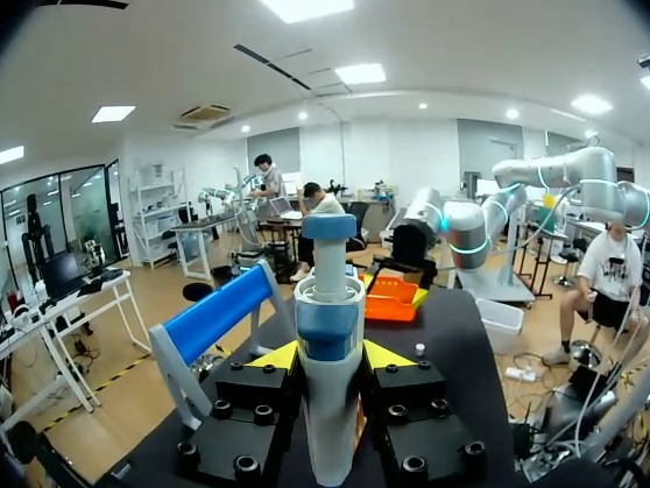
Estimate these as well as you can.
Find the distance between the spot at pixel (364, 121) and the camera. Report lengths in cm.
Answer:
499 centimetres
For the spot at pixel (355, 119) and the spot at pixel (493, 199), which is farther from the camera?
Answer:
The spot at pixel (355, 119)
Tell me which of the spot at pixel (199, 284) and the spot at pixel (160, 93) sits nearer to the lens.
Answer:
The spot at pixel (199, 284)
